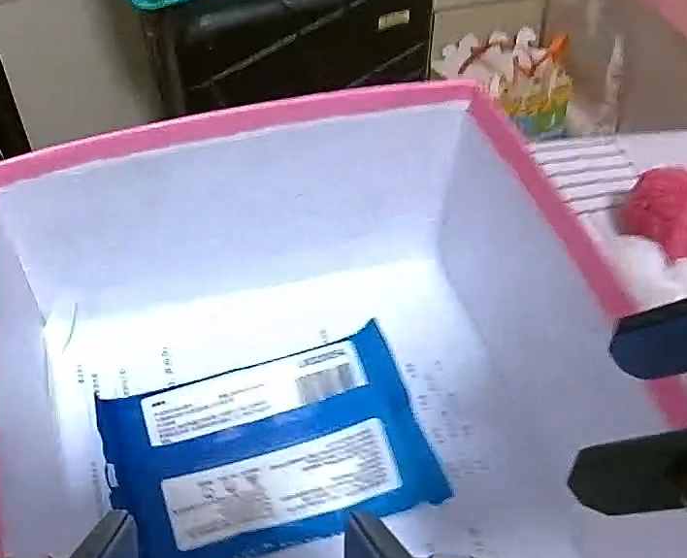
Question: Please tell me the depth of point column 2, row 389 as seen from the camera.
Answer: 8.3 inches from the camera.

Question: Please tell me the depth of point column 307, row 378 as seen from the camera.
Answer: 11.7 inches from the camera.

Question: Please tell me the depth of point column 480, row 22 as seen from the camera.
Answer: 49.4 inches from the camera.

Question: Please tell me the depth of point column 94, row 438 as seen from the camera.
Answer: 11.6 inches from the camera.

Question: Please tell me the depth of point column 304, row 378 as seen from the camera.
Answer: 11.7 inches from the camera.

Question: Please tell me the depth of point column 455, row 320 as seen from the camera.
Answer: 13.7 inches from the camera.

